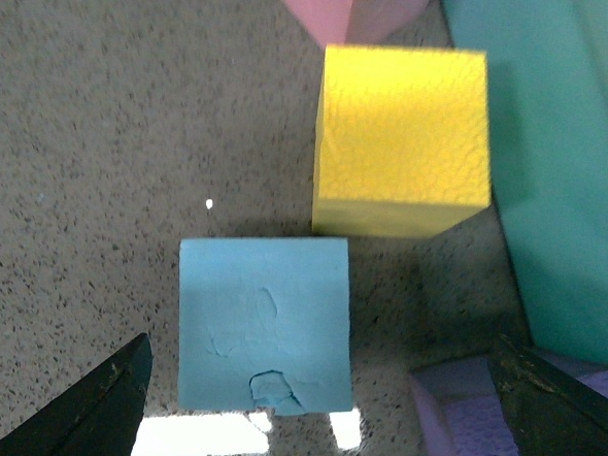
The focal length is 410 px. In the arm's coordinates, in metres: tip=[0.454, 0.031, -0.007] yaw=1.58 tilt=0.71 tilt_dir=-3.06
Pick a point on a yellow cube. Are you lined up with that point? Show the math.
Yellow cube: pixel (401, 139)
Where the gripper would land if lowered vertically: (308, 340)
Gap right in the picture ≈ 0.030 m
Gap up in the picture ≈ 0.066 m
Picture right, in the arm's axes = (cos(yaw), sin(yaw)) = (cos(1.58), sin(1.58)) = (-0.009, 1.000)
Picture up, in the arm's axes = (-sin(yaw), cos(yaw)) = (-1.000, -0.009)
Move = gap right × picture right + gap up × picture up = 0.030 × (-0.009, 1.000) + 0.066 × (-1.000, -0.009) = (-0.066, 0.029) m
Goal = tip + move = (0.454, 0.031) + (-0.066, 0.029) = (0.388, 0.060) m
Distance to move = √((-0.066)² + 0.029²) = 0.072 m
Lined up (within 0.02 m)? 0.072 ≥ 0.02, so no
